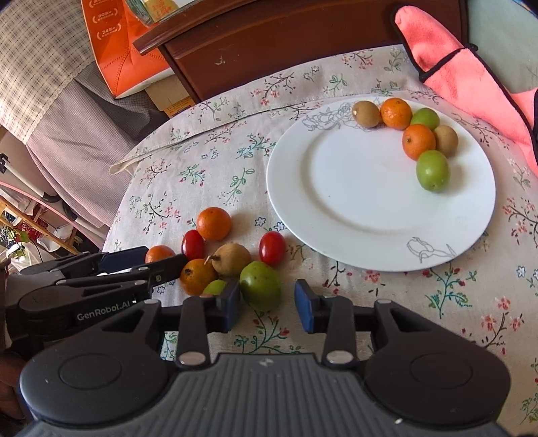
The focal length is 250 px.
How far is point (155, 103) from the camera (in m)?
0.469
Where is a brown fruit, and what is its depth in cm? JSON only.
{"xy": [230, 258], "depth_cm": 18.0}
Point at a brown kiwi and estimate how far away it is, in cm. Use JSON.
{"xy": [365, 111], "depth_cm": 21.1}
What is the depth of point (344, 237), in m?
0.166
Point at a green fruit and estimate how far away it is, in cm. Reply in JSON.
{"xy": [432, 164], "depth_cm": 15.0}
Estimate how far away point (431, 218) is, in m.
0.155
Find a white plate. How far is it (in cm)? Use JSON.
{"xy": [344, 187], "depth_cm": 19.8}
